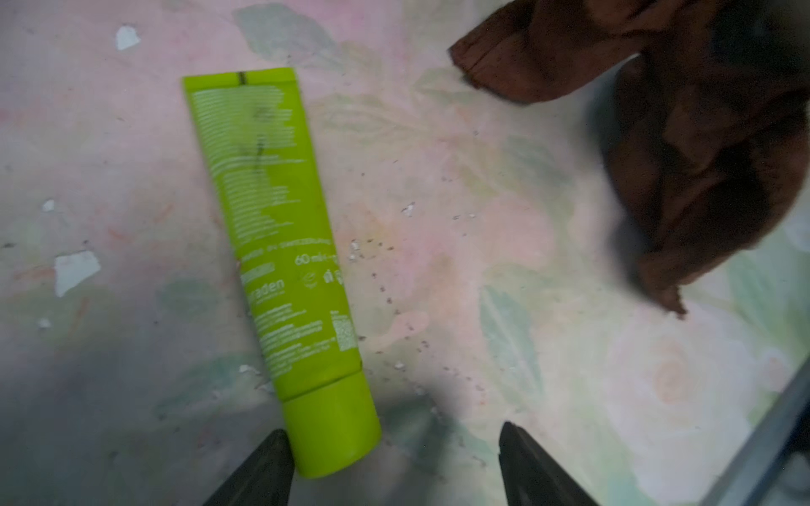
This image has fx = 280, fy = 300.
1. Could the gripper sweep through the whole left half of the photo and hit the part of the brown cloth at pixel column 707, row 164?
no
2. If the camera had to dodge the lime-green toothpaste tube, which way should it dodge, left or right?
right
